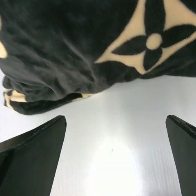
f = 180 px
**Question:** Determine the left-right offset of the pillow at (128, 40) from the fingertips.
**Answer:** Best guess: 1.6 centimeters right.

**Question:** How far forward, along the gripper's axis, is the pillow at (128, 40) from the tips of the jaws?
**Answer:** It's 11.8 centimeters.

